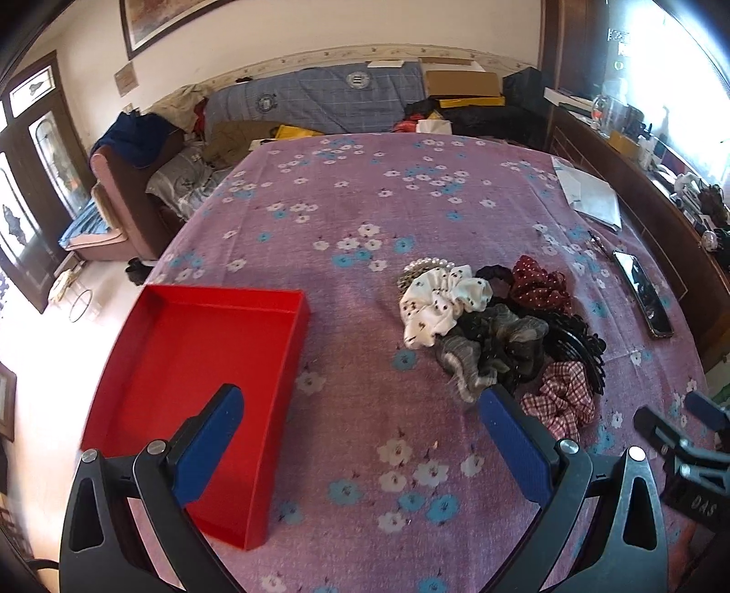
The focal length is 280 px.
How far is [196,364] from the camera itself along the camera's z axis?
25.6 centimetres

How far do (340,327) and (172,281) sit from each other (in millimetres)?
265

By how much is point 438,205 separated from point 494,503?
384 millimetres

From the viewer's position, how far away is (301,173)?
1.603 ft

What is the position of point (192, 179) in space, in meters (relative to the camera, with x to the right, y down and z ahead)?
(-0.996, -0.733, 1.295)

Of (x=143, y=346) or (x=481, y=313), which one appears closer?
(x=481, y=313)

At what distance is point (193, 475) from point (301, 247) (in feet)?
1.05

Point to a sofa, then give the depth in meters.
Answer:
[320, 105], 1.285 meters

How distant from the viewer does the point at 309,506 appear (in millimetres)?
178

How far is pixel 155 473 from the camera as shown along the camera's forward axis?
0.165 ft

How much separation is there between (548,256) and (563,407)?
223 mm

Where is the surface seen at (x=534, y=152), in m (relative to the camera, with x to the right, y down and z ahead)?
(0.425, -0.378, 0.525)

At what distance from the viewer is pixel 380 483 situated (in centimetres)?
18.9

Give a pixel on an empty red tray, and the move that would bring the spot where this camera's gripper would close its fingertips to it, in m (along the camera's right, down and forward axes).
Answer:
(196, 365), offset (-0.176, 0.030, 0.125)

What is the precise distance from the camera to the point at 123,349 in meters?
0.24

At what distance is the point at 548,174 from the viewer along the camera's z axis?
1.511 ft

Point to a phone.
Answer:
(643, 294)

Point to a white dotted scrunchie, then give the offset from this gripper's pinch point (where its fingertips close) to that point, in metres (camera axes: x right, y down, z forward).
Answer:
(438, 301), offset (0.060, -0.037, 0.087)

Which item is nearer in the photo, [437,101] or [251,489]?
[251,489]

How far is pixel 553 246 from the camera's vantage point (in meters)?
0.33

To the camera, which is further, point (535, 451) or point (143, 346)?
point (143, 346)
